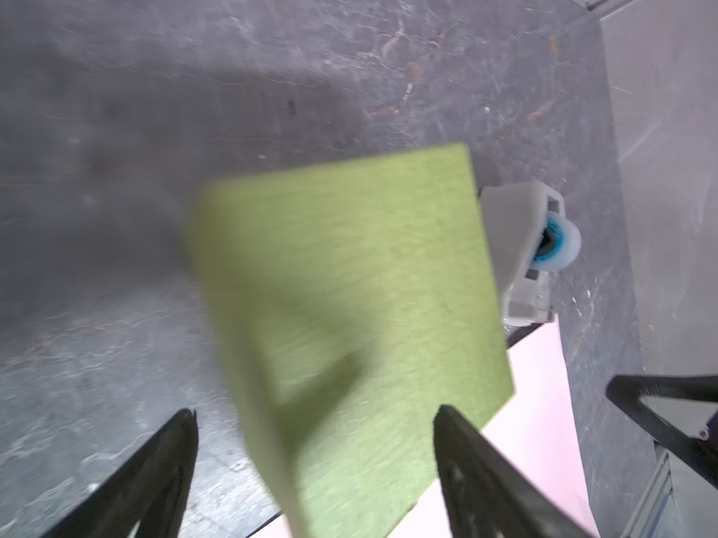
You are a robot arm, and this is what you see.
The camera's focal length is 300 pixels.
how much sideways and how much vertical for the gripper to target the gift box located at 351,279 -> 1.4 cm to the right, 3.2 cm up.
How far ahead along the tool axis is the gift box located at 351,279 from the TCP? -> About 3.2 cm.
